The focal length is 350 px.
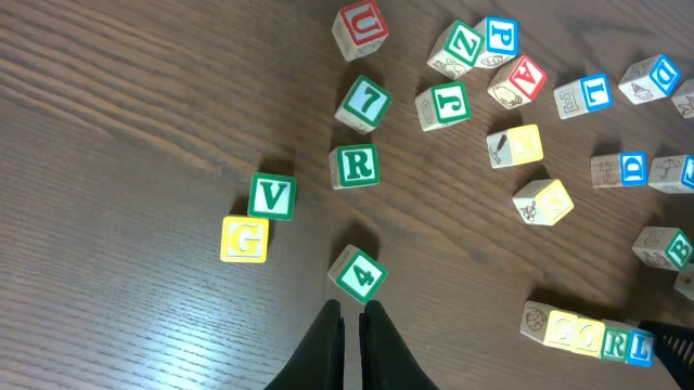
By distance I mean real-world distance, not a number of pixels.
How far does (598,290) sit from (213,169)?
1.227 feet

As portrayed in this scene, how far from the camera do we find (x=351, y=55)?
0.278 m

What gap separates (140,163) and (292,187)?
0.368 ft

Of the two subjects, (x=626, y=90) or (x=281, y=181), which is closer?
(x=281, y=181)

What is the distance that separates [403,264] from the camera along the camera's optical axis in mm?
297

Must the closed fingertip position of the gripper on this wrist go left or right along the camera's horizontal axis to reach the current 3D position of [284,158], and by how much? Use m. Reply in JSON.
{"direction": "left", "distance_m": 0.050}

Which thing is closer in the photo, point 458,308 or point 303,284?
point 303,284

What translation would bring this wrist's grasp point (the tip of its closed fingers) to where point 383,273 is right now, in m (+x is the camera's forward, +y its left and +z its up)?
(0.166, -0.026, -0.024)

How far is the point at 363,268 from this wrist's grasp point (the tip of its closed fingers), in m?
0.164

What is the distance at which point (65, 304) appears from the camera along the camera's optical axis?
0.786 ft

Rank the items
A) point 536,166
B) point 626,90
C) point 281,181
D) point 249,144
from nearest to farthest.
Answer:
point 281,181, point 249,144, point 536,166, point 626,90

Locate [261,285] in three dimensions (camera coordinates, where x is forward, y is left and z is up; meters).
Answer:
(0.270, 0.067, -0.069)

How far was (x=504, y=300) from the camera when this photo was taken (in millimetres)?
319

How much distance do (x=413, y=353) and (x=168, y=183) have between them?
239mm

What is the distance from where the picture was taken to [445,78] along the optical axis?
0.309 meters

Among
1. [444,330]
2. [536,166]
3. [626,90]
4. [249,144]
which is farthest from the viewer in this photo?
[626,90]

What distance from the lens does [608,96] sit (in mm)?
313

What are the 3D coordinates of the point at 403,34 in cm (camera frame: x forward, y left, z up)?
(30.1, -4.7, 13.8)

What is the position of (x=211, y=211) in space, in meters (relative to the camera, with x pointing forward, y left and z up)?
(0.263, 0.102, -0.012)

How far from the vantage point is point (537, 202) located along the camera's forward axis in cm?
29.5

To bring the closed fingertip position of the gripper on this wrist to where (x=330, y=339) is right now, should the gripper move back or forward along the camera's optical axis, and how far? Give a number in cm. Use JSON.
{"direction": "back", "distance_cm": 2.4}

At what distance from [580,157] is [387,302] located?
237 mm

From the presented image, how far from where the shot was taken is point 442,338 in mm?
304

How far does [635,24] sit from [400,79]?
0.272 m

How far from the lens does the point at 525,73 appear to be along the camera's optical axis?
29.3cm

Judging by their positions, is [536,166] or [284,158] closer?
[284,158]

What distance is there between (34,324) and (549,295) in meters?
0.413
